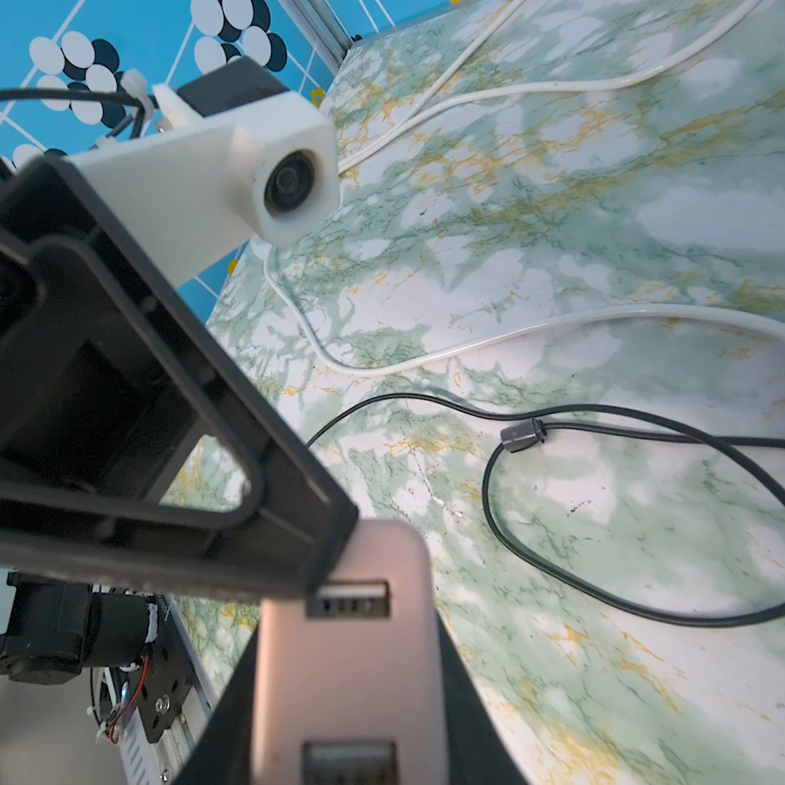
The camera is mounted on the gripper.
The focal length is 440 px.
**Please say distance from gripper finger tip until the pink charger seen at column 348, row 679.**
0.039 meters

